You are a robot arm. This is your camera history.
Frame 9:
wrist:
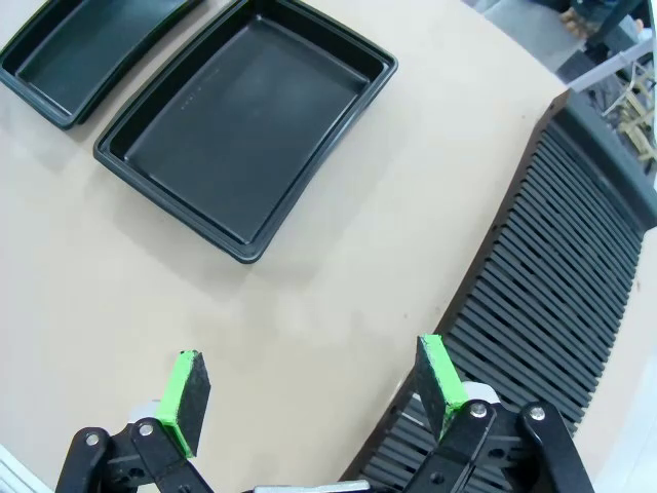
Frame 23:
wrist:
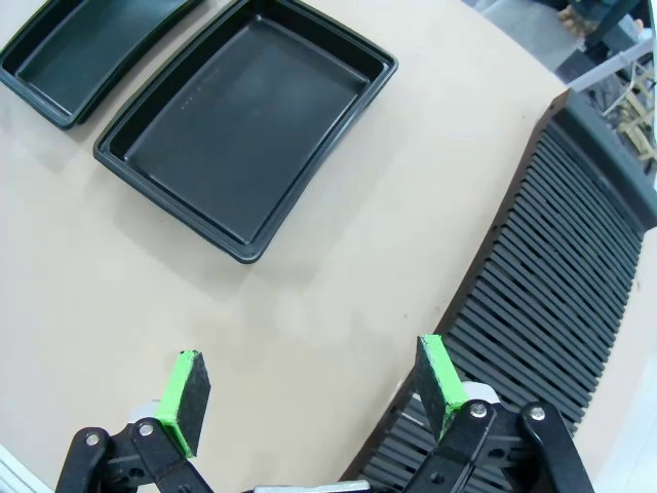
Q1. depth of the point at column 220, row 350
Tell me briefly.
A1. About 23.3 cm.

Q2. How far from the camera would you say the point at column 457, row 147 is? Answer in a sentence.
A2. The depth is 28.6 cm.

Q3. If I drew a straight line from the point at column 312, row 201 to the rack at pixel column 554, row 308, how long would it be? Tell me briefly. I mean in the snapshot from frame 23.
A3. About 21.4 cm.

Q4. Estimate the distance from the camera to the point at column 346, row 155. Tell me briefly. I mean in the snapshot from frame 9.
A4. Roughly 26.6 cm.

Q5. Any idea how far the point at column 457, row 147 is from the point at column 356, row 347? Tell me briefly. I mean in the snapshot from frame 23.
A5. approx 17.9 cm

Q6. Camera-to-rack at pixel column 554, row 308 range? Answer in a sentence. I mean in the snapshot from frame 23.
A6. The depth is 26.7 cm.

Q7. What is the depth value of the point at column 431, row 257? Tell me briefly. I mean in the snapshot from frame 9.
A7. 27.0 cm from the camera.

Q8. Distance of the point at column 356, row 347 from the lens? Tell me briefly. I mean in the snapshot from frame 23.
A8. Roughly 25.1 cm from the viewpoint.

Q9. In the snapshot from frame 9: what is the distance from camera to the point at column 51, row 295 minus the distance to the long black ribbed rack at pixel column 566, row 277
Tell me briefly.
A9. About -5.9 cm.

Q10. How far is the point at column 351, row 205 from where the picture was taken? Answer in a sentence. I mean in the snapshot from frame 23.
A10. It's roughly 26.2 cm from the lens.

